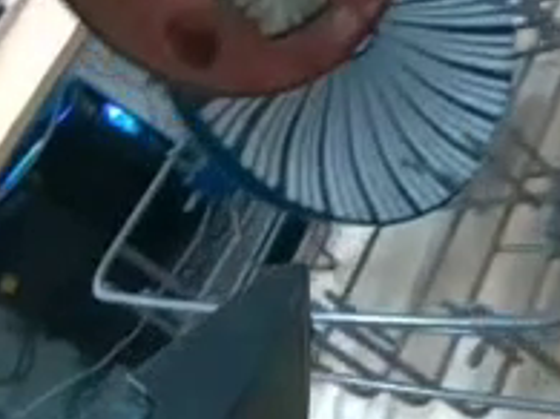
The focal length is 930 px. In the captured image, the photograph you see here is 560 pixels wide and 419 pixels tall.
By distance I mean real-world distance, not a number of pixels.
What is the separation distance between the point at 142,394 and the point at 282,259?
0.534m

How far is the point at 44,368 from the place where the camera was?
2420 mm

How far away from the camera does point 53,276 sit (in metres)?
2.438

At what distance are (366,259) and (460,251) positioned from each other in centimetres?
7.8

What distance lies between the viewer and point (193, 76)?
13.48 inches

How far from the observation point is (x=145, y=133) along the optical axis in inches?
109.24

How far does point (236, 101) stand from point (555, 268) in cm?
16.3

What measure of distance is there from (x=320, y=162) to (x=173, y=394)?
0.334 m

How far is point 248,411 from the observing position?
0.074 metres

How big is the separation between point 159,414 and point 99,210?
2605mm

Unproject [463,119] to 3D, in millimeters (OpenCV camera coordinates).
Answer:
(88, -43, 436)

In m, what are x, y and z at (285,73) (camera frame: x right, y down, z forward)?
(0.003, -0.054, 0.368)

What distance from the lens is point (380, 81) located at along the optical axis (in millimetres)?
429

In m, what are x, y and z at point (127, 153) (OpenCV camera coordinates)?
(-0.424, -0.163, 2.680)

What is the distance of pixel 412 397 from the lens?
448mm

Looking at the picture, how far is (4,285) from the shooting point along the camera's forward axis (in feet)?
7.681

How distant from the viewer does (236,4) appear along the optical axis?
35.1 cm

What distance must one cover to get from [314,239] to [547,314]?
0.224 metres
